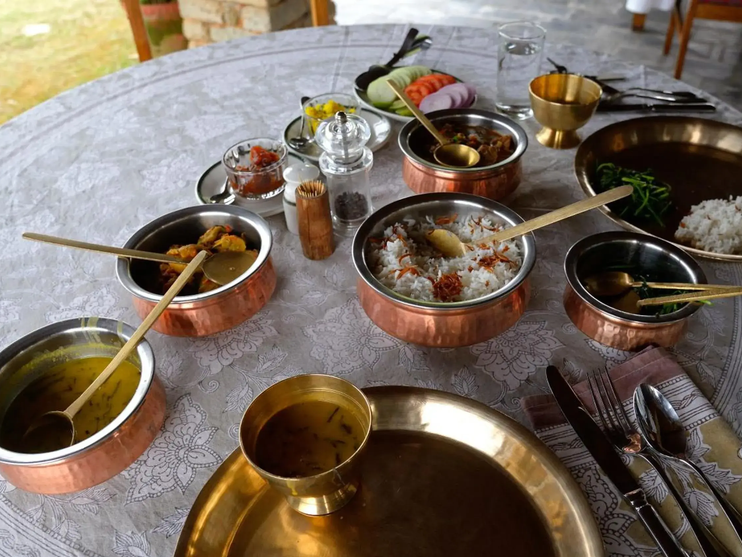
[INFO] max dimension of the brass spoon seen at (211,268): 196 millimetres
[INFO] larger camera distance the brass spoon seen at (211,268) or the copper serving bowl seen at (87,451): The brass spoon
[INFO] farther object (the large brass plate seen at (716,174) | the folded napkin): The large brass plate
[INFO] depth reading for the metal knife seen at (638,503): 456 millimetres
